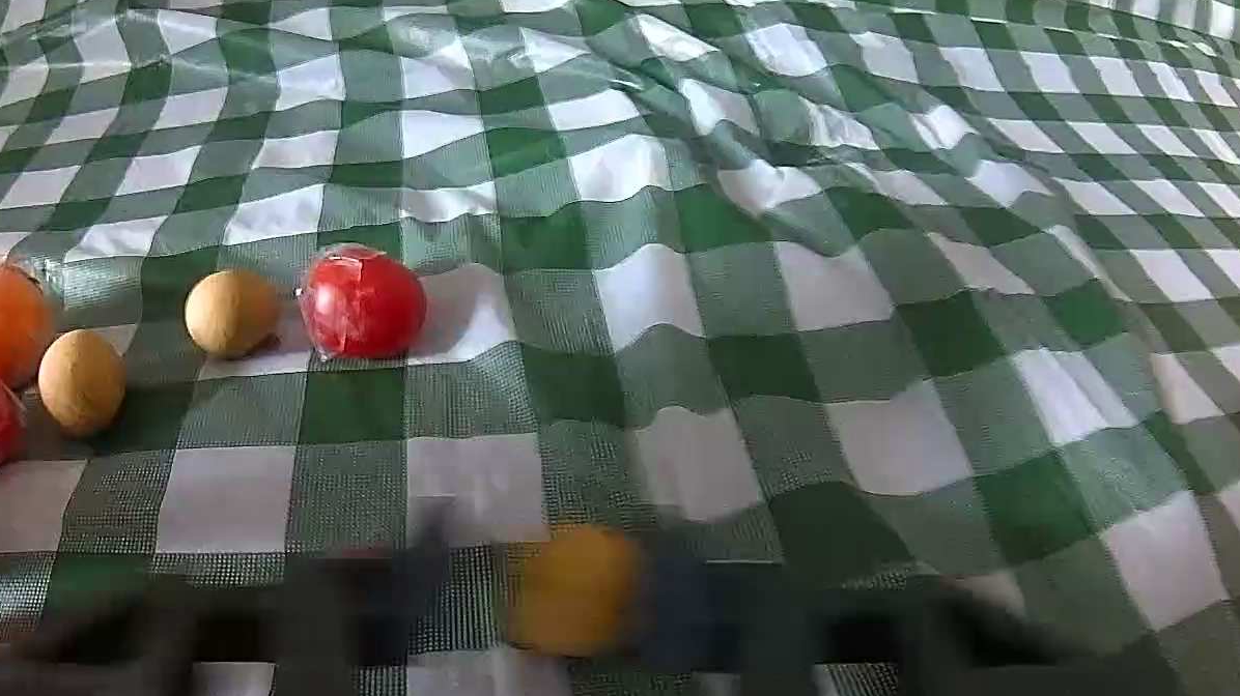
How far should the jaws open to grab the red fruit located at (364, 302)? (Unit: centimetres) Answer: 3.4
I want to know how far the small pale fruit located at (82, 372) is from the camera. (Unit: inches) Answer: 6.9
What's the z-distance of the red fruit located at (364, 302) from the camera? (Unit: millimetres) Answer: 194
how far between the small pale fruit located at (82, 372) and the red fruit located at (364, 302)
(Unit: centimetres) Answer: 7.8
